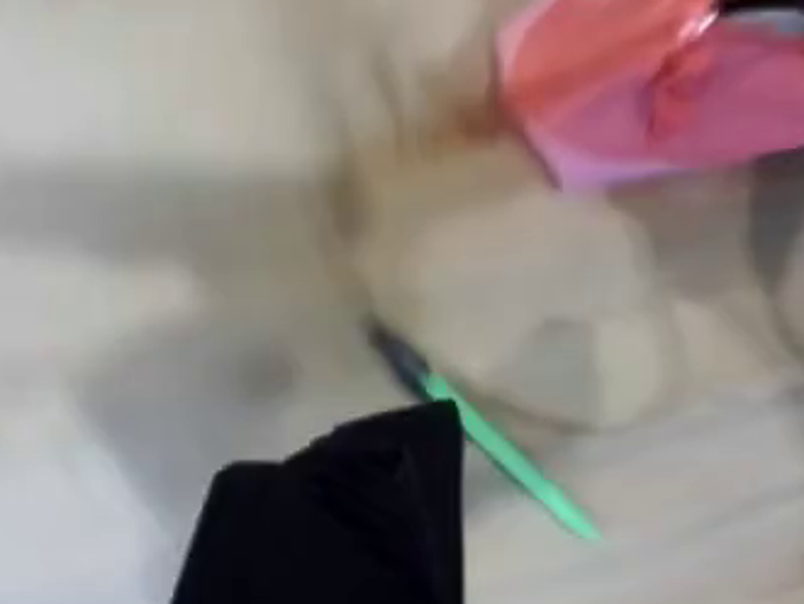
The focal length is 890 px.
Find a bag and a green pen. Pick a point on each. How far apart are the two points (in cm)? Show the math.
Bag: pixel (685, 96), depth: about 32.9 cm
Green pen: pixel (510, 463), depth: about 39.3 cm
Offset across the image: about 15.6 cm
Depth offset = 39.3 - 32.9 = 6.4 cm
Straight-line distance = sqrt(offset across the image^2 + depth offset^2) = sqrt(15.6^2 + 6.4^2) = 16.9 cm
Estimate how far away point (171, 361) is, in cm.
34.8
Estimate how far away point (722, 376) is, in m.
0.43
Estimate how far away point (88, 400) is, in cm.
34.0
